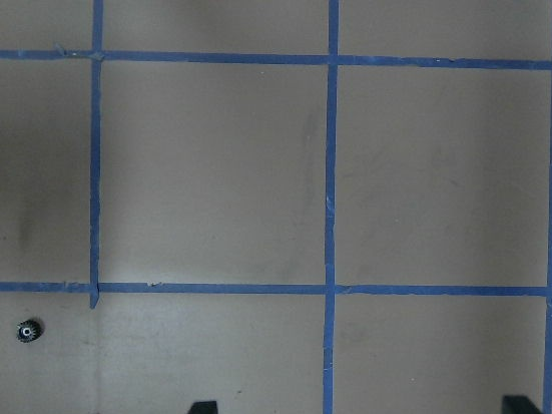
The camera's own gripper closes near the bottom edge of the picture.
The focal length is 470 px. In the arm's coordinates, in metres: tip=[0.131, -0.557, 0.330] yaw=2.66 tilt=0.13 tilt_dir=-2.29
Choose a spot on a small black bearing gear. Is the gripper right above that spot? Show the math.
Small black bearing gear: at (30, 330)
Where the gripper would land: (326, 300)
Gap right in the picture ≈ -0.307 m
Gap up in the picture ≈ -0.022 m
Picture right, in the arm's axes = (cos(yaw), sin(yaw)) = (cos(2.66), sin(2.66)) = (-0.886, 0.463)
Picture up, in the arm's axes = (-sin(yaw), cos(yaw)) = (-0.463, -0.886)
Move = gap right · picture right + gap up · picture up = -0.307 · (-0.886, 0.463) + (-0.022) · (-0.463, -0.886) = (0.282, -0.123) m
Goal = tip + move = (0.131, -0.557) + (0.282, -0.123) = (0.413, -0.680) m
Distance to move = √(0.282² + (-0.123)²) = 0.308 m
Lined up (within 0.02 m)? 0.308 ≥ 0.02, so no
